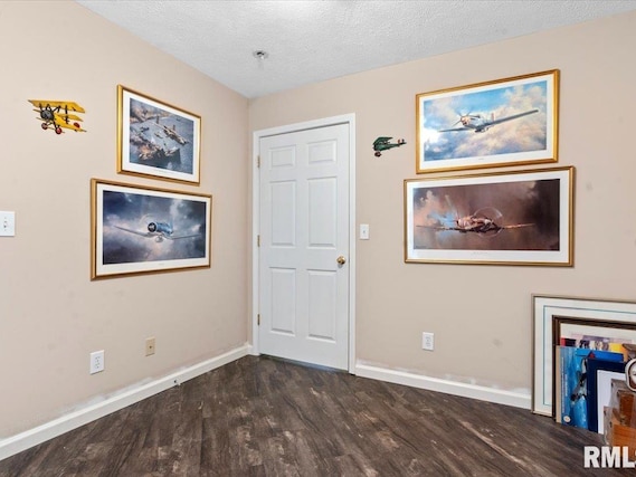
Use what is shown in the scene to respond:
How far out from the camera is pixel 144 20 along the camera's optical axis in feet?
7.45

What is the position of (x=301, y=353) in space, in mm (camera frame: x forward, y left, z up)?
(3234, 156, -1057)

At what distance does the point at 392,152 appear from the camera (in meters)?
2.83

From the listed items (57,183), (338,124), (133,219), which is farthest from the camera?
(338,124)

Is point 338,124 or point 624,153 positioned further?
point 338,124

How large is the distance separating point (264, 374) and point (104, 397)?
116cm

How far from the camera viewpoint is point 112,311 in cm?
233

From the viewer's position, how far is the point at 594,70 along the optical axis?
2234 mm

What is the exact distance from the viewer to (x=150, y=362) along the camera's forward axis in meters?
2.57

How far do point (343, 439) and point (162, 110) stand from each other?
256 cm

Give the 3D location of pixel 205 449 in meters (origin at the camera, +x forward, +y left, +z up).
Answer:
(1.90, 0.61, -1.14)

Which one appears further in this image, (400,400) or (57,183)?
(400,400)

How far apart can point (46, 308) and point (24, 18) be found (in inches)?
62.6

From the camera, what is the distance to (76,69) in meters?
2.13

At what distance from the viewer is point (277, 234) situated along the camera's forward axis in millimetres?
3351

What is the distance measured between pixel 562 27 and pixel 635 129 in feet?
2.63

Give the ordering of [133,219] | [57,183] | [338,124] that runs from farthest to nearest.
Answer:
[338,124], [133,219], [57,183]

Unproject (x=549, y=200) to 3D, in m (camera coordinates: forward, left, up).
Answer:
(2.34, -1.53, 0.25)

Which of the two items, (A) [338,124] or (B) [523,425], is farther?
(A) [338,124]

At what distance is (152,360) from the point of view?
2.59 metres

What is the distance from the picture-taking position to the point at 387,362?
285cm

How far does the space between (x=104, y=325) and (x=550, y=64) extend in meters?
3.40

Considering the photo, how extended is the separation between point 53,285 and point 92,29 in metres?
1.59
